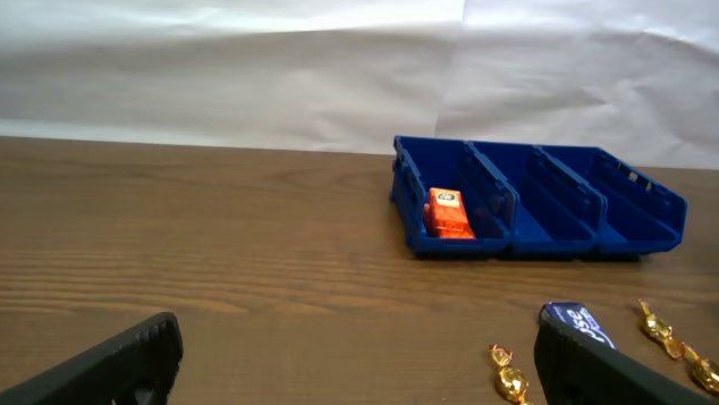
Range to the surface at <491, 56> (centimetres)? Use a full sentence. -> The estimated depth of the surface at <491, 56> from the camera is 56.3 cm.
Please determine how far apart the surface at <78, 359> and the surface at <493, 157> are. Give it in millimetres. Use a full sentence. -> Going straight from the surface at <78, 359> to the surface at <493, 157> covers 510 mm.
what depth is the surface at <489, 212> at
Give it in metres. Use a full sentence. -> In camera coordinates, the surface at <489, 212> has a depth of 0.411 m.
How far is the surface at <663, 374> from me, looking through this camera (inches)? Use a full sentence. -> The z-distance from the camera to the surface at <663, 374> is 11.9 in.
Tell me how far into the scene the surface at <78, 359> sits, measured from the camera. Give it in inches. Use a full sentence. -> The surface at <78, 359> sits 2.8 in from the camera.
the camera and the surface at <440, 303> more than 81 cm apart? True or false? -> False
